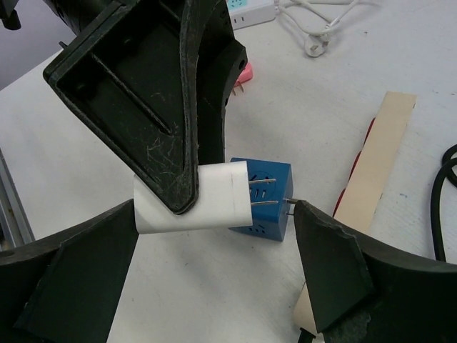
Input: If someone looked at this image through the back of the sheet, on which side of the beige strip at 355,210 would they see the white plug-in charger at 223,205, right or left?
Output: right
Input: To line up the gripper with the beige strip at 355,210, which way, left or right, should the gripper be moved in the camera's view?
Output: right
